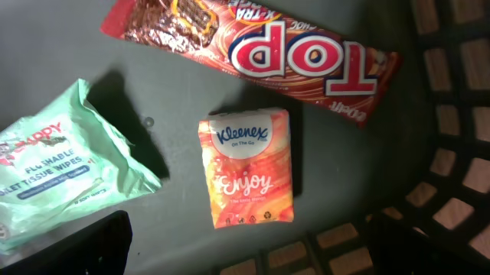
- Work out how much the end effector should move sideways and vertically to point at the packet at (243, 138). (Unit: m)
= left by 0.001; up by 0.009
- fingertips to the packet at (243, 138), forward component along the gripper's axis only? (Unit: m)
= 0.058
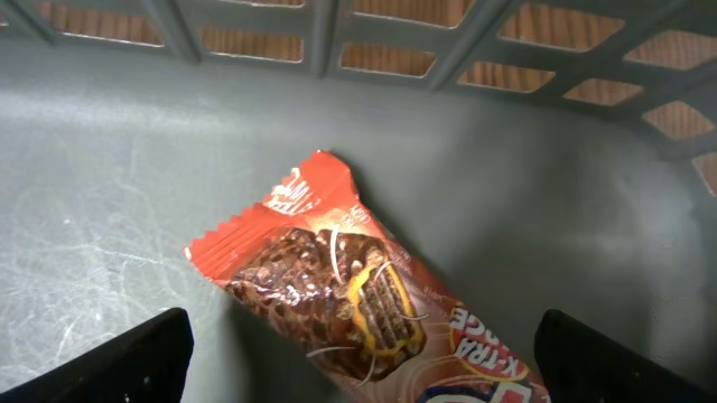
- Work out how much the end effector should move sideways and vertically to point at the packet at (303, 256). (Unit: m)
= left by 0.015; up by 0.014
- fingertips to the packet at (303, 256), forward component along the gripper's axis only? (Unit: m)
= 0.014
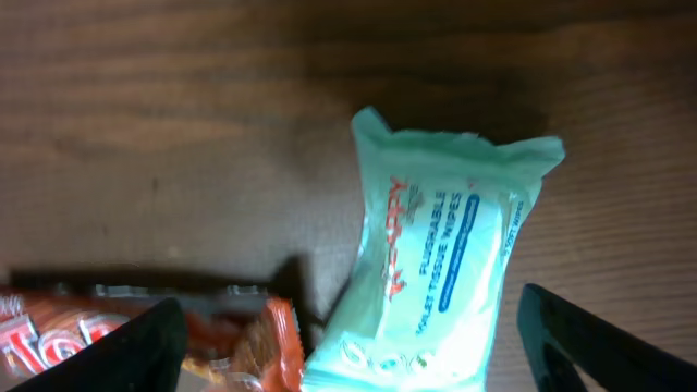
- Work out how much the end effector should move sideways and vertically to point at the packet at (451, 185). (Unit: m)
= right by 0.037; up by 0.022
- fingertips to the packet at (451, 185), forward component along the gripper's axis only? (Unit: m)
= 0.043
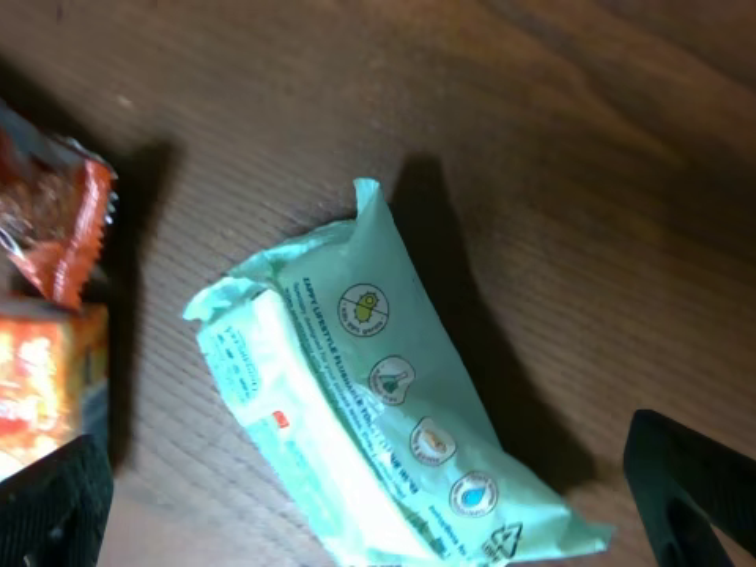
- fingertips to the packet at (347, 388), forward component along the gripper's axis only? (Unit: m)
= 0.032
